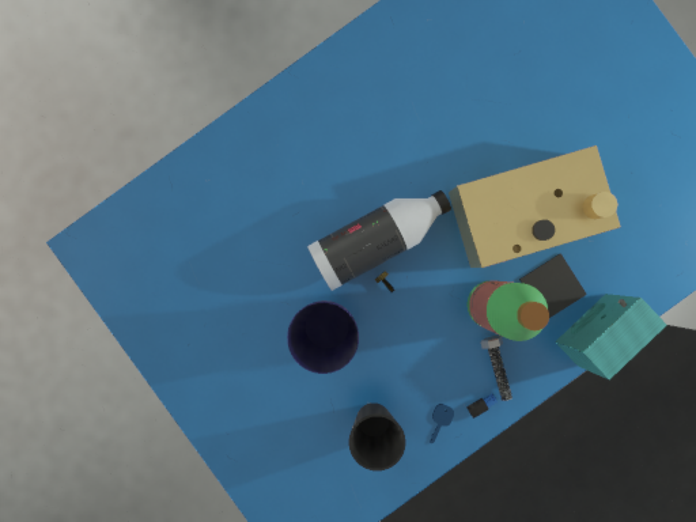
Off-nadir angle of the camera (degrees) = 1
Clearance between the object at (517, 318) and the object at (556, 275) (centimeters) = 1.7
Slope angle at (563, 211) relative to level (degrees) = 0
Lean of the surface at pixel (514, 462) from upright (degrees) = 0
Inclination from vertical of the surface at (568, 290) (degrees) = 90
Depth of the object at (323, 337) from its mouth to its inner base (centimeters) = 12.0
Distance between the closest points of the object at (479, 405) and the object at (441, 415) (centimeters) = 1.8
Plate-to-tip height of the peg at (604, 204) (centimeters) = 2.7
